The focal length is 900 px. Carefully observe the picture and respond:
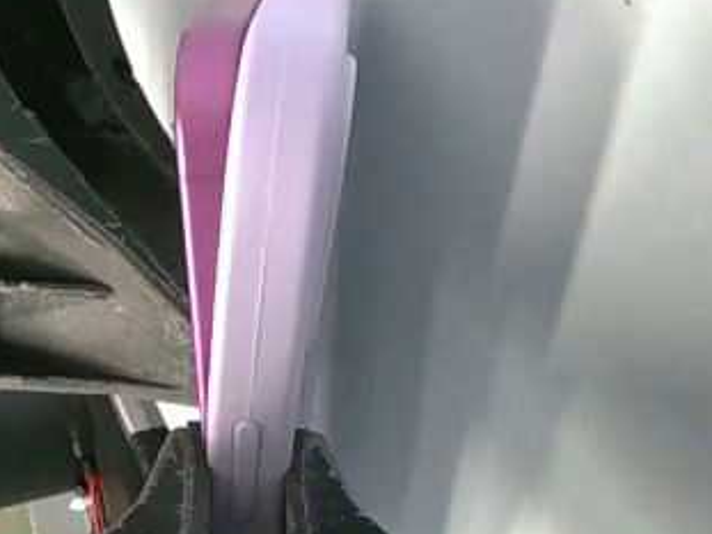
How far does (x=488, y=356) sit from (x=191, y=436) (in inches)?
1.91

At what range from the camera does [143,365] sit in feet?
0.633

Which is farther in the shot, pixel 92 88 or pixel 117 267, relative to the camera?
pixel 92 88

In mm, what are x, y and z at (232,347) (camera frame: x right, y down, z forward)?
(-16, 11, 116)

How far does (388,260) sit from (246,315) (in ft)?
0.188

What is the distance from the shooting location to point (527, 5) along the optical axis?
125mm

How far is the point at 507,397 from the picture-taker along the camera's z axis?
0.141m

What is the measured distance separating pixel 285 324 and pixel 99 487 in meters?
0.353

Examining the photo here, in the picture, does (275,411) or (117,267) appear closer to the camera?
(275,411)

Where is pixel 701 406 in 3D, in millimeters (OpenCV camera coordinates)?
(40, 17, 108)

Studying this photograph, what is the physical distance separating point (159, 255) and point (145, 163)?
0.87 inches

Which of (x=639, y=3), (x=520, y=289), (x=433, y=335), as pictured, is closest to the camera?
(x=639, y=3)

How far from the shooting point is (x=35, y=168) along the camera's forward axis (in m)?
0.183

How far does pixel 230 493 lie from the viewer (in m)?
0.109

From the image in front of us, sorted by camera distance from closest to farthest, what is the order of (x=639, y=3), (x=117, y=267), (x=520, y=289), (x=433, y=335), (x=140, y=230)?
(x=639, y=3)
(x=520, y=289)
(x=433, y=335)
(x=117, y=267)
(x=140, y=230)

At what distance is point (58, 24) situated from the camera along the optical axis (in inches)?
8.49

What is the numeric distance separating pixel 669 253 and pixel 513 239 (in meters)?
0.029

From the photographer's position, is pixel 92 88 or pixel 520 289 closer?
pixel 520 289

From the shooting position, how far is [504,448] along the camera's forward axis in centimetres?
14.4

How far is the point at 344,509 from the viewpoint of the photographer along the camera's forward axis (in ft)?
0.341

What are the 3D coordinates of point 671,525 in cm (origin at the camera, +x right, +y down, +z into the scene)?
(4.0, 3.3, 11.5)

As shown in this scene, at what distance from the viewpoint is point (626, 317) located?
0.383 ft

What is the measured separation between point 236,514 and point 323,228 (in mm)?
37
